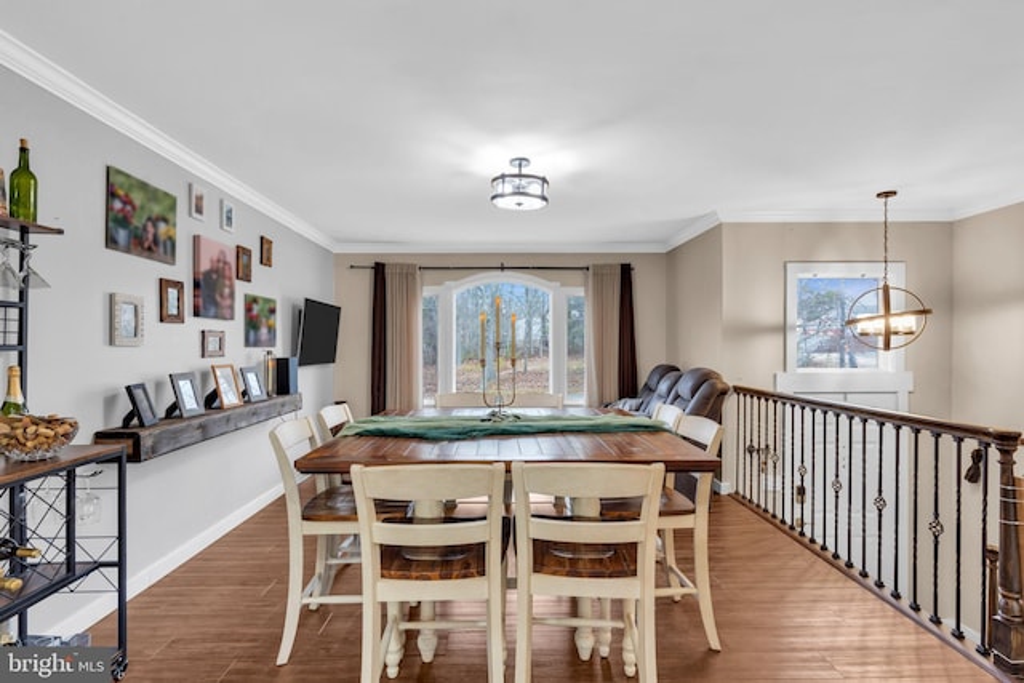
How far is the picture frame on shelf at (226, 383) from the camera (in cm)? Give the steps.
Edges: (221, 363), (231, 408)
Real size ≈ 30.5 cm
Size in pixels = √((231 - 221)² + (408 - 363)²) = 46 px
Focal length ≈ 540 px
Distance = focal length · real size / size in pixels = 540 · 30.5 / 46 = 358.0 cm
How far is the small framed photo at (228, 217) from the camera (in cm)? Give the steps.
Edges: (227, 201), (227, 231)
Real size ≈ 21.9 cm
Size in pixels = 231 - 201 = 30 px
Distance = focal length · real size / size in pixels = 540 · 21.9 / 30 = 394.2 cm
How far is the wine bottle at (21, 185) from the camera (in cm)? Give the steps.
Edges: (23, 138), (23, 221)
Real size ≈ 30.9 cm
Size in pixels = 221 - 138 = 83 px
Distance = focal length · real size / size in pixels = 540 · 30.9 / 83 = 201.0 cm
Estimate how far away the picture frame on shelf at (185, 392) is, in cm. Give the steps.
Edges: (180, 372), (193, 416)
Real size ≈ 27.0 cm
Size in pixels = √((193 - 180)² + (416 - 372)²) = 46 px
Distance = focal length · real size / size in pixels = 540 · 27.0 / 46 = 317.0 cm
